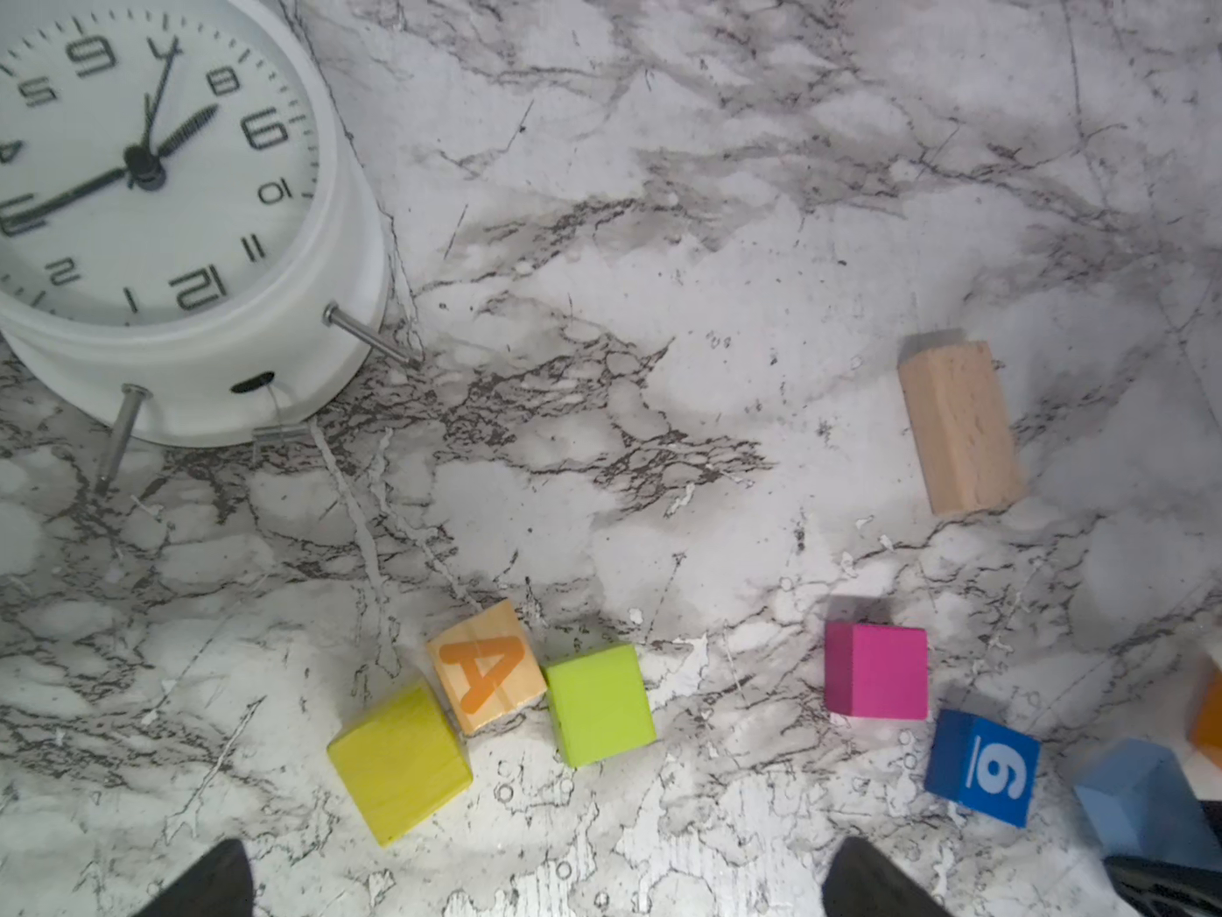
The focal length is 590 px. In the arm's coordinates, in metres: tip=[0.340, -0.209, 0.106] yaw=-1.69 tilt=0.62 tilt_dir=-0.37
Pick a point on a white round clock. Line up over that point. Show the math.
White round clock: at (127, 184)
Spot straight below the gripper: (475, 749)
Error right in the picture ~ -0.095 m
Error up in the picture ~ 0.142 m
Picture right, in the arm's axes = (cos(yaw), sin(yaw)) = (cos(-1.69), sin(-1.69)) = (-0.119, -0.993)
Picture up, in the arm's axes = (-sin(yaw), cos(yaw)) = (0.993, -0.119)
Move = error right * picture right + error up * picture up = -0.095 * (-0.119, -0.993) + 0.142 * (0.993, -0.119) = (0.152, 0.077) m
Target = tip + move = (0.340, -0.209) + (0.152, 0.077) = (0.492, -0.132) m
Distance to move = sqrt(0.152**2 + 0.077**2) = 0.170 m
Lined up already (within 0.02 m)? 0.170 >= 0.02, so no
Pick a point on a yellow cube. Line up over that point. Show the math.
Yellow cube: at (397, 765)
Spot straight below the gripper: (475, 749)
Error right in the picture ~ -0.024 m
Error up in the picture ~ 0.003 m
Picture right, in the arm's axes = (cos(yaw), sin(yaw)) = (cos(-1.69), sin(-1.69)) = (-0.119, -0.993)
Picture up, in the arm's axes = (-sin(yaw), cos(yaw)) = (0.993, -0.119)
Move = error right * picture right + error up * picture up = -0.024 * (-0.119, -0.993) + 0.003 * (0.993, -0.119) = (0.006, 0.023) m
Target = tip + move = (0.340, -0.209) + (0.006, 0.023) = (0.346, -0.186) m
Distance to move = sqrt(0.006**2 + 0.023**2) = 0.024 m
Lined up already (within 0.02 m)? 0.024 >= 0.02, so no
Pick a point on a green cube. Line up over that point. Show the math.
Green cube: at (597, 707)
Spot straight below the gripper: (475, 749)
Error right in the picture ~ 0.037 m
Error up in the picture ~ 0.013 m
Picture right, in the arm's axes = (cos(yaw), sin(yaw)) = (cos(-1.69), sin(-1.69)) = (-0.119, -0.993)
Picture up, in the arm's axes = (-sin(yaw), cos(yaw)) = (0.993, -0.119)
Move = error right * picture right + error up * picture up = 0.037 * (-0.119, -0.993) + 0.013 * (0.993, -0.119) = (0.009, -0.038) m
Target = tip + move = (0.340, -0.209) + (0.009, -0.038) = (0.349, -0.247) m
Distance to move = sqrt(0.009**2 + (-0.038)**2) = 0.039 m
Lined up already (within 0.02 m)? 0.039 >= 0.02, so no
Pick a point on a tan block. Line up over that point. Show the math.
Tan block: at (957, 427)
Spot straight below the gripper: (475, 749)
Error right in the picture ~ 0.176 m
Error up in the picture ~ 0.106 m
Picture right, in the arm's axes = (cos(yaw), sin(yaw)) = (cos(-1.69), sin(-1.69)) = (-0.119, -0.993)
Picture up, in the arm's axes = (-sin(yaw), cos(yaw)) = (0.993, -0.119)
Move = error right * picture right + error up * picture up = 0.176 * (-0.119, -0.993) + 0.106 * (0.993, -0.119) = (0.084, -0.187) m
Target = tip + move = (0.340, -0.209) + (0.084, -0.187) = (0.424, -0.396) m
Distance to move = sqrt(0.084**2 + (-0.187)**2) = 0.205 m
Lined up already (within 0.02 m)? 0.205 >= 0.02, so no
